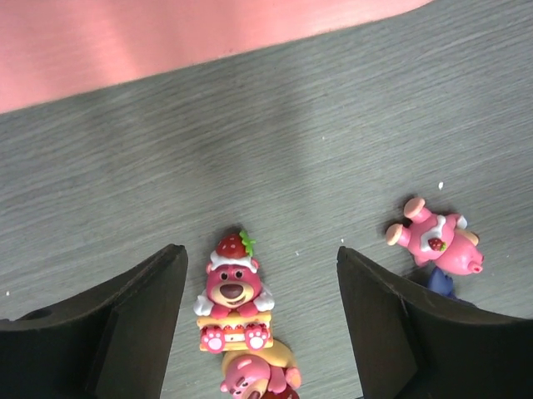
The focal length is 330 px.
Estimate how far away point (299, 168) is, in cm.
21.5
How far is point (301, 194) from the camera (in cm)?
22.2
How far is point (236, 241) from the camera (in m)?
0.215
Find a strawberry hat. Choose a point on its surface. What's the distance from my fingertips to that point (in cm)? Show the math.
Where the fingertips would meet: pixel (259, 241), depth ≈ 14.9 cm
Strawberry hat: pixel (234, 249), depth ≈ 21.2 cm
Ahead = object depth - fingertip depth = 21.2 - 14.9 = 6.3 cm
Right of the fingertips ≈ -1.8 cm
Down from the fingertips ≈ 1.3 cm
Total distance = sqrt(ahead^2 + right^2 + down^2) = sqrt(6.3^2 + (-1.8)^2 + 1.3^2) = 6.7 cm
